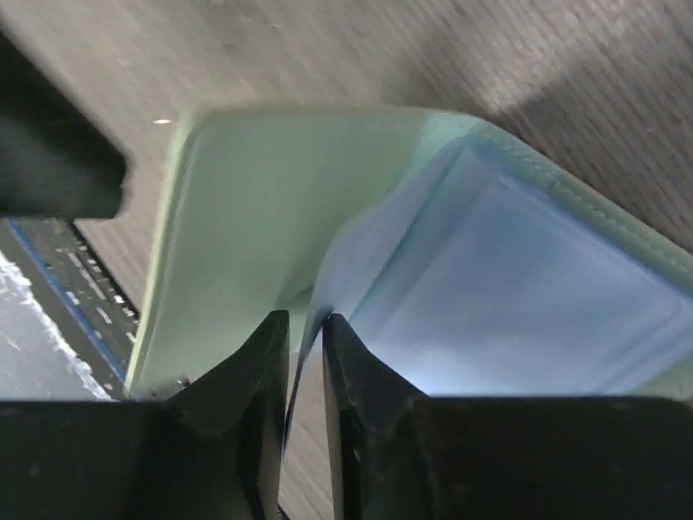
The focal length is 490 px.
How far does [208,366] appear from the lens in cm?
14.9

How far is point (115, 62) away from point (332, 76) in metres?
0.104

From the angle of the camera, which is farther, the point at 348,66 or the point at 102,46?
the point at 102,46

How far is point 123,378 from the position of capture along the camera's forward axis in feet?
1.042

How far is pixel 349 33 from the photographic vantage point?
0.445 feet

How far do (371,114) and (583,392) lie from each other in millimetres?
100

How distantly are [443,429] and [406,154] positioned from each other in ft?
0.330

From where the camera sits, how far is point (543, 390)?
0.149m

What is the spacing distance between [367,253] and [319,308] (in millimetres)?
22

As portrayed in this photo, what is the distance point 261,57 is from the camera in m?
0.154

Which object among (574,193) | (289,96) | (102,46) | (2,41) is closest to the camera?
(2,41)

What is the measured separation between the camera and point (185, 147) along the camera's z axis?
0.088 metres

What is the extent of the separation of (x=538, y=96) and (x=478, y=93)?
14mm

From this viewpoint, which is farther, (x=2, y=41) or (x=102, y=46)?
(x=102, y=46)

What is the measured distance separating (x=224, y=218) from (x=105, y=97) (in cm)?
13.9

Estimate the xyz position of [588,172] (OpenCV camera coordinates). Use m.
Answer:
(0.057, -0.021, 0.120)

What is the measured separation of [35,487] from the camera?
2.9cm

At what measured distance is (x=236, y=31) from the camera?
15.5 cm

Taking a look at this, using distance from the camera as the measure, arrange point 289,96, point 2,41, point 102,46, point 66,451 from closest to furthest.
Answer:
point 66,451, point 2,41, point 289,96, point 102,46

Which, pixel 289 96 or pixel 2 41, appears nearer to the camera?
pixel 2 41

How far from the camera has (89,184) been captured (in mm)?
115

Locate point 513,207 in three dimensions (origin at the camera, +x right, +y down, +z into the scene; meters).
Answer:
(0.043, -0.014, 0.131)

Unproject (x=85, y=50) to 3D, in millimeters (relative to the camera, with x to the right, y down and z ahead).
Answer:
(-110, -89, 198)
